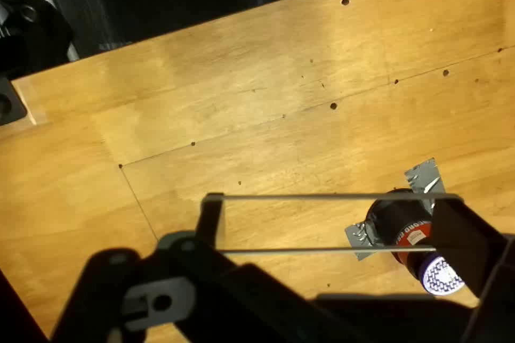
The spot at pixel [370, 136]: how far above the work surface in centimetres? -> It's 0.0 cm up.
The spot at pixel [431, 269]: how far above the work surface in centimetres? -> It's 11.3 cm up.
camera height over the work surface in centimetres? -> The camera is at 50.5 cm.
